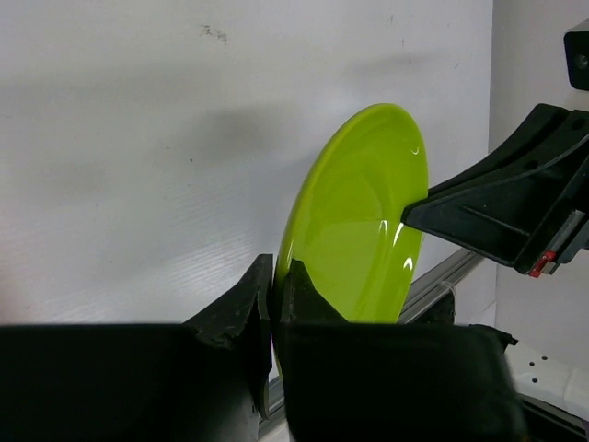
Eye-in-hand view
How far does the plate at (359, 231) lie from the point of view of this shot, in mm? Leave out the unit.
209
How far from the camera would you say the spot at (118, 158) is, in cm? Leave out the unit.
28.8
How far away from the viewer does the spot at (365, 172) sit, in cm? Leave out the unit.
19.8
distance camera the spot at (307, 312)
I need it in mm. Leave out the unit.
87
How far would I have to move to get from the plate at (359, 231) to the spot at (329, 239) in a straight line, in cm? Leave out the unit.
2.6
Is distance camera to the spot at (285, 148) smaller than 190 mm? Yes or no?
no
